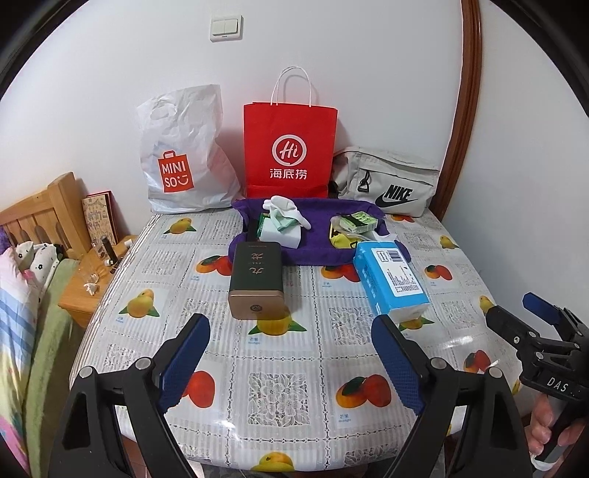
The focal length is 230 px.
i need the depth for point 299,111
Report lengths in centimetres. Around 45.9 centimetres.
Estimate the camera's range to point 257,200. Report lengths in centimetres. Its depth is about 55.7 centimetres.
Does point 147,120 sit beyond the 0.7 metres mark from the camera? nope
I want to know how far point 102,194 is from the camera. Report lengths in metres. About 0.605 metres.
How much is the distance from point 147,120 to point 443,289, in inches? roughly 30.3 inches
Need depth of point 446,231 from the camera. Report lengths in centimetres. That's 60.9 centimetres.
